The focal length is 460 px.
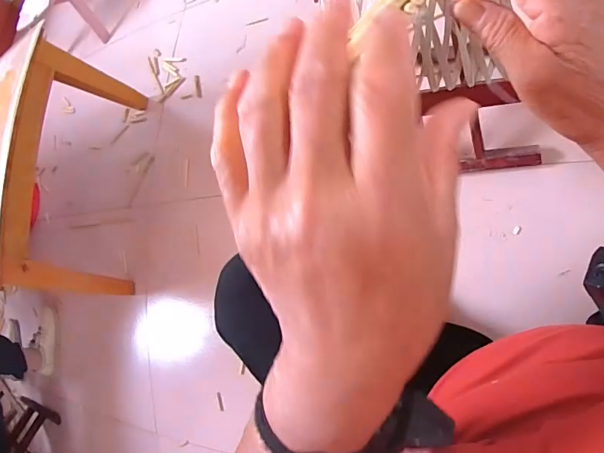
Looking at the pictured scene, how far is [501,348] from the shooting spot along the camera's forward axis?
1.306ft

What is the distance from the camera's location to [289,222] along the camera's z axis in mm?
149

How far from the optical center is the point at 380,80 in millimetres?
140

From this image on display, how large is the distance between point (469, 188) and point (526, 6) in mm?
622

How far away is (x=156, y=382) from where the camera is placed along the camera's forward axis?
110.9 cm

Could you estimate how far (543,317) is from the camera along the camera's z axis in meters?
0.71

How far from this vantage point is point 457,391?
374 millimetres

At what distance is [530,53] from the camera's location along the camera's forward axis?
0.586ft

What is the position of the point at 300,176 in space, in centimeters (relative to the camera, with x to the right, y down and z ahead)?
(-0.1, -1.6, 14.8)

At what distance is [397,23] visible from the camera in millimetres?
148

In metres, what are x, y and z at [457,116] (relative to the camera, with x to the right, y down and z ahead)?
(0.061, -0.045, 0.173)

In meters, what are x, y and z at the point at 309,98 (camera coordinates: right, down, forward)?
(0.001, -0.042, 0.148)

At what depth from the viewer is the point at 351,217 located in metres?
0.14
